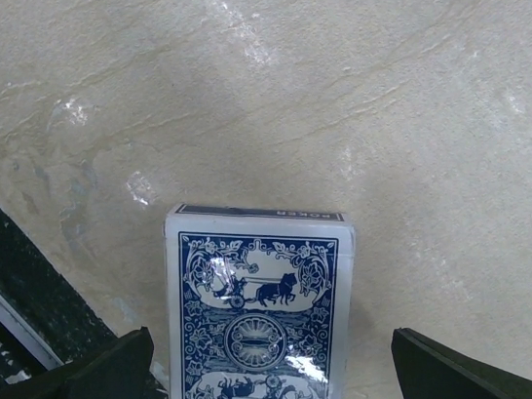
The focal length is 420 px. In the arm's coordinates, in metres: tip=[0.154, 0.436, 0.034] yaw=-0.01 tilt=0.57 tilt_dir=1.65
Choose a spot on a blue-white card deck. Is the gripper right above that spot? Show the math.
Blue-white card deck: pixel (260, 261)
Spot straight below the gripper: (272, 328)
Gap right in the image ≈ -0.004 m
Gap up in the image ≈ 0.025 m
Image right, in the arm's axes = (cos(yaw), sin(yaw)) = (cos(-0.01), sin(-0.01)) = (1.000, -0.010)
Image up, in the arm's axes = (-sin(yaw), cos(yaw)) = (0.010, 1.000)
Move = gap right × image right + gap up × image up = -0.004 × (1.000, -0.010) + 0.025 × (0.010, 1.000) = (-0.004, 0.025) m
New position = tip + move = (0.154, 0.436) + (-0.004, 0.025) = (0.150, 0.461) m
Distance to move = √((-0.004)² + 0.025²) = 0.025 m
Lined up (within 0.02 m)? 0.025 ≥ 0.02, so no
